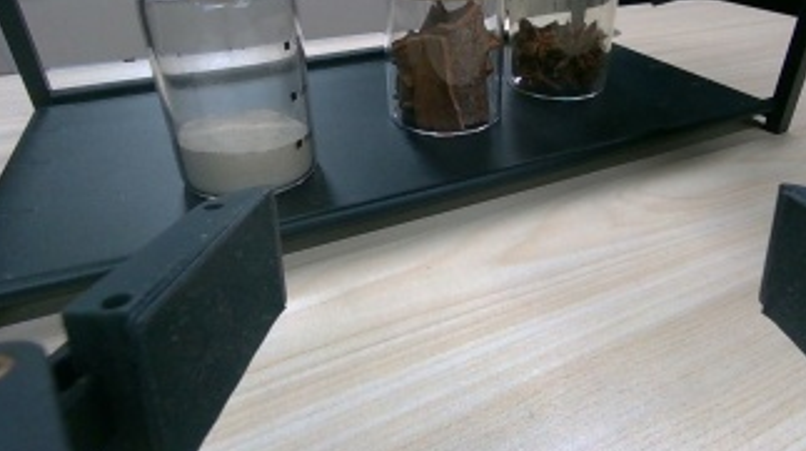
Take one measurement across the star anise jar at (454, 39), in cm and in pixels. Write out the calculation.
Physical size ≈ 5.8 cm
Endpoints: (388, 39), (502, 39)
Size in pixels = 502 - 388 = 114 px
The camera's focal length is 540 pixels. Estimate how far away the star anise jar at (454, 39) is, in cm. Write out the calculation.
Distance from the camera = focal length × physical size / size in pixels = 540 × 5.8 / 114 = 27.5 cm
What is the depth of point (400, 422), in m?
0.149
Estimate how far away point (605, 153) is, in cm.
27.1
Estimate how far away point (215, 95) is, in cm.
20.4
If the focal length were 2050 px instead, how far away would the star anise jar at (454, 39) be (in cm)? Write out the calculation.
Distance from the camera = focal length × physical size / size in pixels = 2050 × 5.8 / 114 = 104.3 cm
